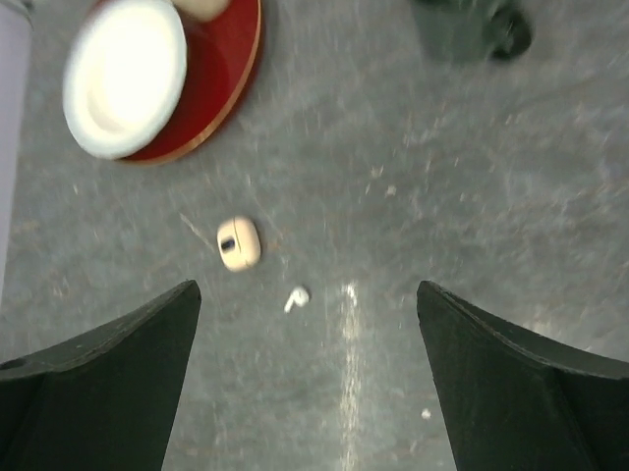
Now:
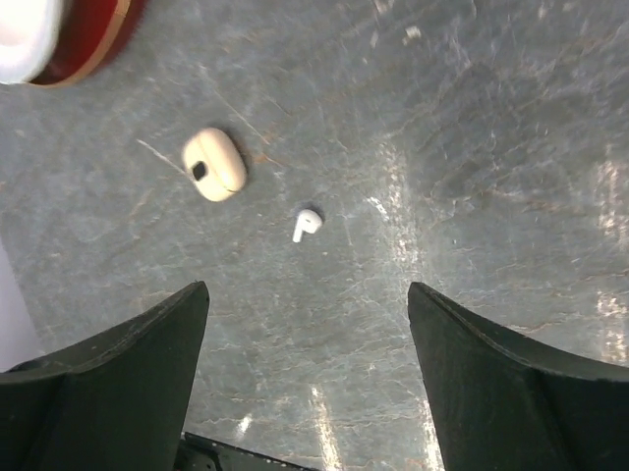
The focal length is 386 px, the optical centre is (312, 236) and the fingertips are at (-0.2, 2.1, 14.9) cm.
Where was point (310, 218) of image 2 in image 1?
[301, 293]
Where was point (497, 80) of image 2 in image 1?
[436, 229]
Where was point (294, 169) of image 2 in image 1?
[297, 258]
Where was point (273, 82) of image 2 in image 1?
[296, 199]
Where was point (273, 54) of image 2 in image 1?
[301, 182]
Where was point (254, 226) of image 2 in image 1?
[254, 294]
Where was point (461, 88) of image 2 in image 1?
[415, 228]
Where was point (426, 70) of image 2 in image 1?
[395, 213]
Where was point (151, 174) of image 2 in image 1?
[182, 241]
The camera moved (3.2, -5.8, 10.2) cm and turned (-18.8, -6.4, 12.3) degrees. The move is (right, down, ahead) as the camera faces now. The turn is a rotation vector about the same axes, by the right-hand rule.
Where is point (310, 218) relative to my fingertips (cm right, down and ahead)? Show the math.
In image 1: (301, 293)
Lens distortion: small
Corrected for the turn = (301, 293) rotated by (18.8, 6.4, -12.3) degrees = (343, 162)
Disparity in y = 162 − 218 = -56 px
Pixels from centre = 162 − 236 = -74 px
Depth = (focal length × move down − pixels from centre × move ahead) / disparity = (386 × (-5.8) − (-74) × 10.2) / (-56) = (-2238.8 − (-754.8)) / (-56) = -1484 / (-56) = 26.5 cm
Right of the camera = (x − centre x) × depth / focal length = (310 − 312) × 26.5 / 386 = -0.1 cm
Down from the camera = (y − centre y) × depth / focal length = (218 − 236) × 26.5 / 386 = -1.2 cm
Offset = (right, down, depth) − fingertips = (-0.1, -1.2, 26.5) − (-0.2, 2.1, 14.9) = (0.1, -3.3, 11.6) cm
Between the fingers? no
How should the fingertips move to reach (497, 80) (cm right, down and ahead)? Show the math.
In image 1: (436, 229)
Lens distortion: small, but the point shifts too little to triangulate reliably
Depth by eye ≈ 20.7 cm
Right of the camera ≈ 10.1 cm
Down from the camera ≈ -8.5 cm
Offset = (right, down, depth) − fingertips = (10.1, -8.5, 20.7) − (-0.2, 2.1, 14.9) = (10.3, -10.6, 5.8) cm
Between the fingers? no
